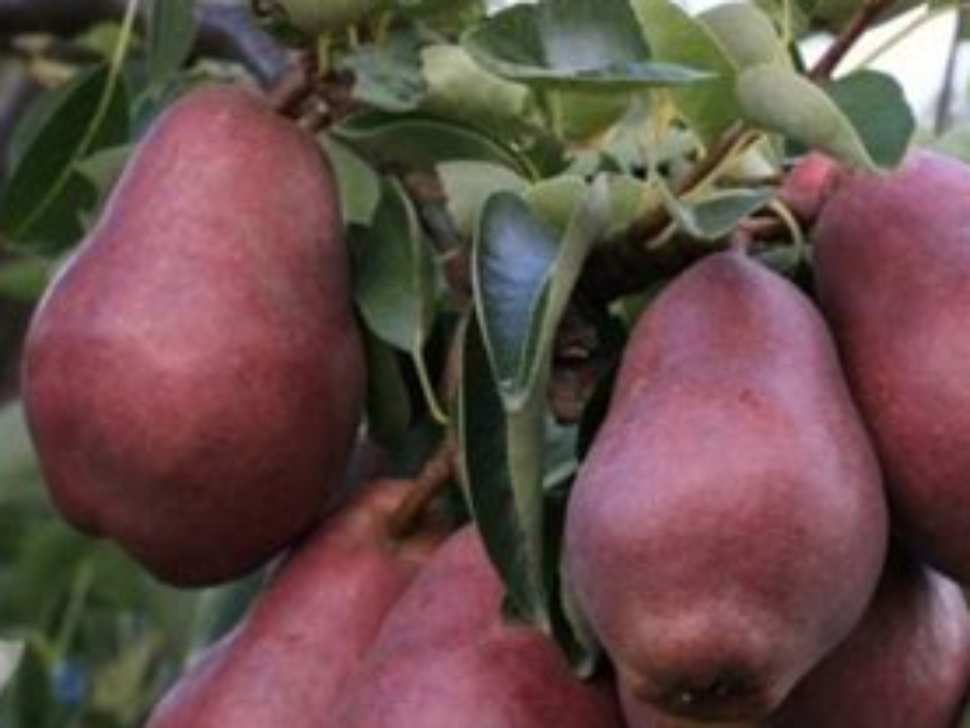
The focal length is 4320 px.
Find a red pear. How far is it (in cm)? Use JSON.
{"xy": [201, 348], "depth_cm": 89.3}
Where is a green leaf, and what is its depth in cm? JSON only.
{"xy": [523, 372], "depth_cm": 82.3}
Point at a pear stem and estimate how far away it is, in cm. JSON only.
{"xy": [421, 491], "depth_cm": 92.4}
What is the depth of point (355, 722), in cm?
86.6
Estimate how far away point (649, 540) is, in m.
0.80
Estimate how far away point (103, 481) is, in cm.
89.7
